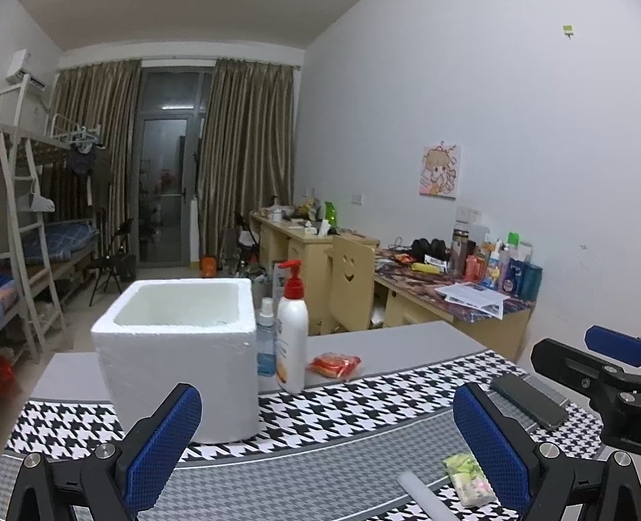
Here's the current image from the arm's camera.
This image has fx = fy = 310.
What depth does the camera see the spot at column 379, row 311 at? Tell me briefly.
Estimated at 1258 millimetres.
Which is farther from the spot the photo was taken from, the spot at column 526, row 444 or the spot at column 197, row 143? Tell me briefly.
The spot at column 197, row 143 lies farther out.
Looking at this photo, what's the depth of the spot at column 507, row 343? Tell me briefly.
1036 millimetres or so.
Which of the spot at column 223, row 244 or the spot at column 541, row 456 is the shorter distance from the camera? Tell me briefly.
Closer: the spot at column 541, row 456
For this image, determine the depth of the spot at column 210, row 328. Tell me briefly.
Maybe 276 millimetres.
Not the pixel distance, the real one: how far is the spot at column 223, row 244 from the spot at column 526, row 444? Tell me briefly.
I get 3588 millimetres.
